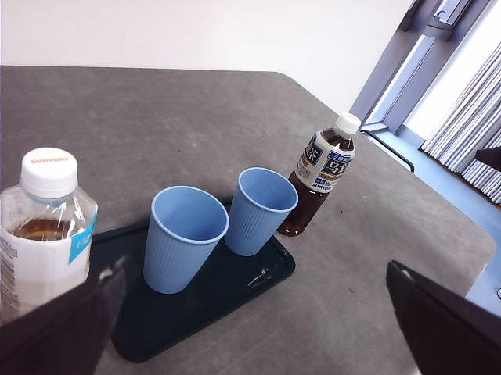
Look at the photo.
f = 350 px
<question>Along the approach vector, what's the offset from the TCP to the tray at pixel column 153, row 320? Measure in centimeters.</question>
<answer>About 20.7 centimeters</answer>
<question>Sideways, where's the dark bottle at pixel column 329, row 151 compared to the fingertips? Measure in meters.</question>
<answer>Right 0.096 meters</answer>
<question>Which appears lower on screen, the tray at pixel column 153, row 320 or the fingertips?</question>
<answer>The tray at pixel column 153, row 320</answer>
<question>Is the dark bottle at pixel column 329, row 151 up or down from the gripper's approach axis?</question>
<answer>Down</answer>
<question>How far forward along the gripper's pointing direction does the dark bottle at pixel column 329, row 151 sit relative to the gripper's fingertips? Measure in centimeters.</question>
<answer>About 35.2 centimeters</answer>
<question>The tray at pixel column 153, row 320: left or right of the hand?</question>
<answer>Left</answer>
